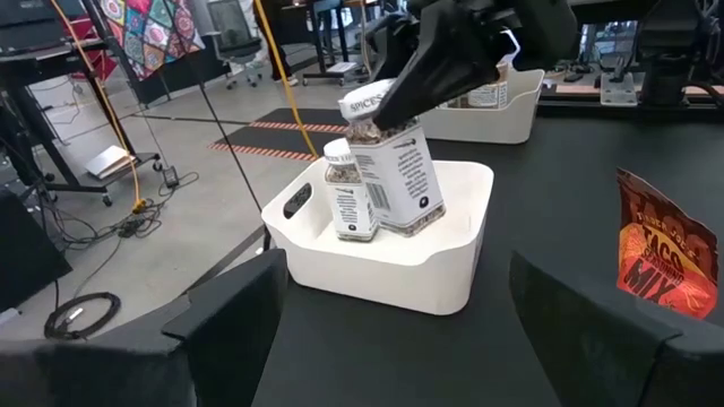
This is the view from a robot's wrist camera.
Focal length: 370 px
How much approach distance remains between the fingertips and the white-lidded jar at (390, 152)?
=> Around 144 millimeters
